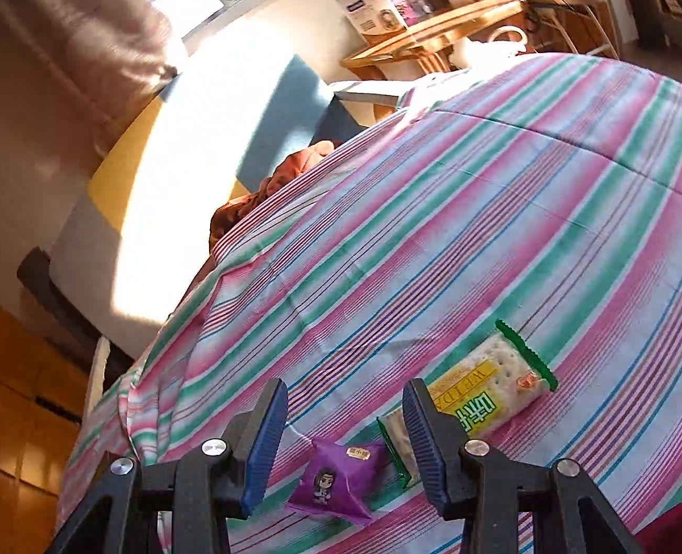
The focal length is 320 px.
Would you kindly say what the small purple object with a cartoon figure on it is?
It appears to be a small sealed snack packet.
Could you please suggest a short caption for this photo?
Gripper above two packets on striped cloth
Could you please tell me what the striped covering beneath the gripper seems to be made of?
Woven fabric
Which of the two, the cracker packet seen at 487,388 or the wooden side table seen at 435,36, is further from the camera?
The wooden side table.
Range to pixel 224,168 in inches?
33.1 inches.
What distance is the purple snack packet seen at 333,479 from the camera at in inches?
6.4 inches.
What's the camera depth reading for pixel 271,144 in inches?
33.2 inches.
